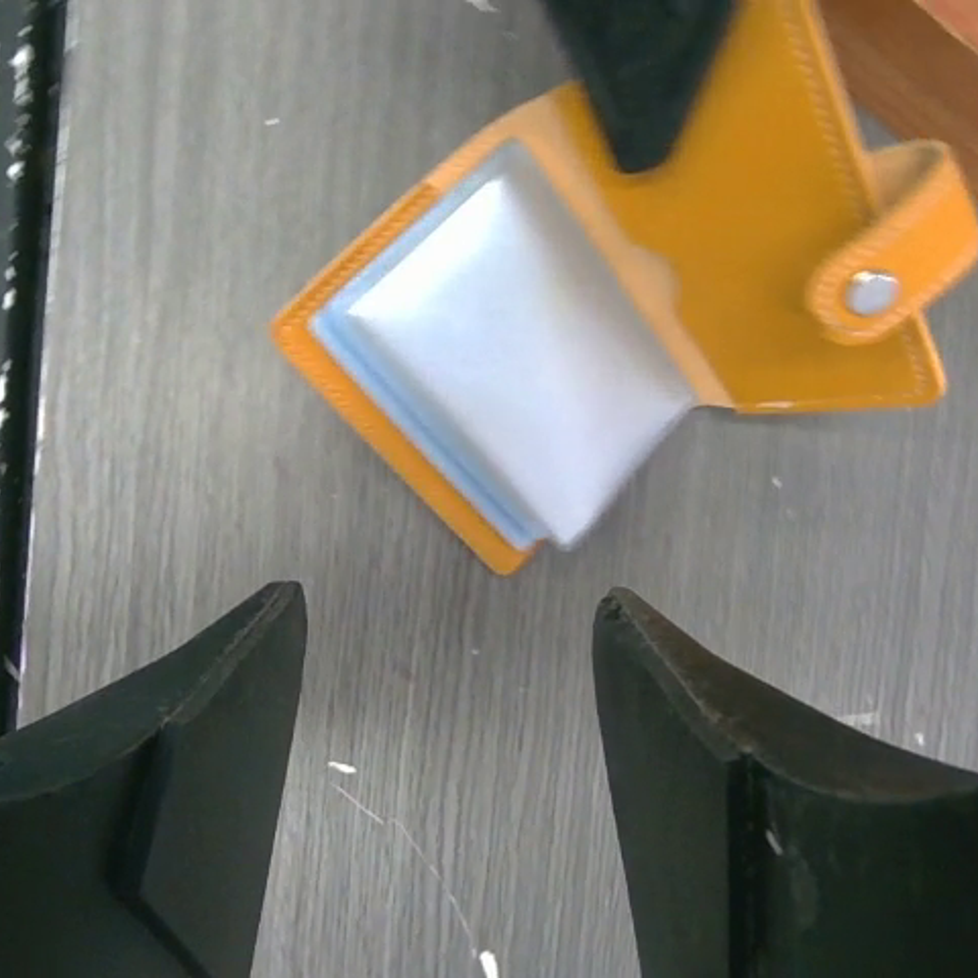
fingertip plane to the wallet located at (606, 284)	10.4 cm
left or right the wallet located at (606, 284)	Right
